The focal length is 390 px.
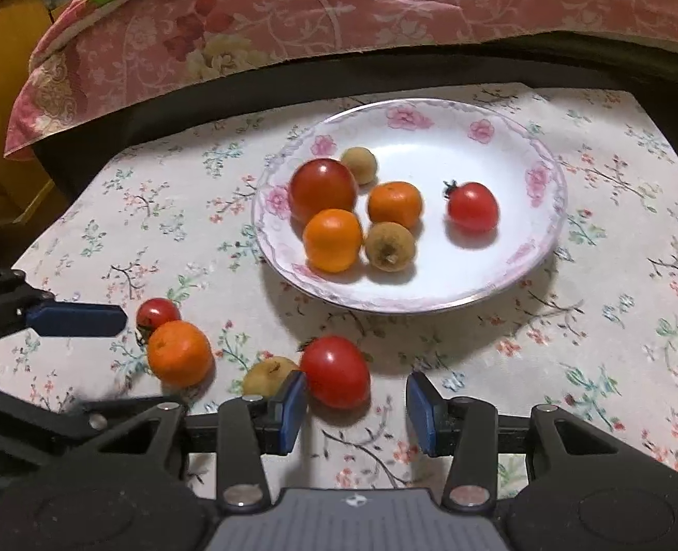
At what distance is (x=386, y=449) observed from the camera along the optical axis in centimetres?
15.7

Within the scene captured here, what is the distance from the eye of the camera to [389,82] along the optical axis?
30.8 centimetres

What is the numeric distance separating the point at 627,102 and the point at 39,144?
0.69m

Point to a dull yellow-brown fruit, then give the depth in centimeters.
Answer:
(269, 375), 16.0 centimeters

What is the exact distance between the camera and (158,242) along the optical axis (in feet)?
0.90

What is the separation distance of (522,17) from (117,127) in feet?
1.43

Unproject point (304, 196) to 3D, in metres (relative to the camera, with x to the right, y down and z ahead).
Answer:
(-0.019, -0.044, 0.212)

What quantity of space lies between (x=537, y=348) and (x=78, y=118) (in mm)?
514

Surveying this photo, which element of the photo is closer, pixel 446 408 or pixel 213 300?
pixel 446 408

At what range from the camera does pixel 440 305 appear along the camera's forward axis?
15.7cm

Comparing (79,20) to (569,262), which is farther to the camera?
(79,20)

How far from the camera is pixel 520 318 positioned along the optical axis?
0.18 meters

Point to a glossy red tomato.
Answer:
[335, 372]

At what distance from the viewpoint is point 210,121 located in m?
0.37

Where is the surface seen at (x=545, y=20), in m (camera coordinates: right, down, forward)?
(0.163, -0.209, 0.227)

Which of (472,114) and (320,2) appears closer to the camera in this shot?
(472,114)

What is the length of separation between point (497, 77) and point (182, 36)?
29.4 centimetres

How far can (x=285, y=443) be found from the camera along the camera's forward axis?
0.09 meters

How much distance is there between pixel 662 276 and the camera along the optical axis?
16.7cm
